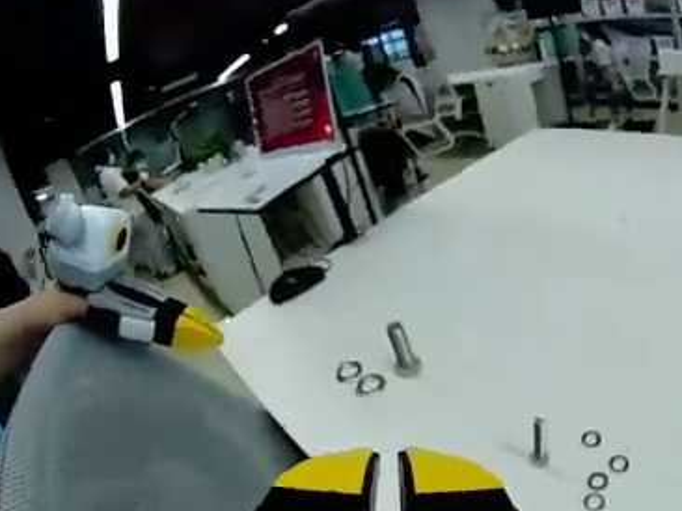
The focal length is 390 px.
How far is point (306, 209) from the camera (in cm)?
250.4
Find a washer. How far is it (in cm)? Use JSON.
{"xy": [349, 370], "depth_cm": 49.8}
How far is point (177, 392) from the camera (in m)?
0.358
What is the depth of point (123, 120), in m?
4.569
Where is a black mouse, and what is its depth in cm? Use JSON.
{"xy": [299, 278], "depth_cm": 73.2}
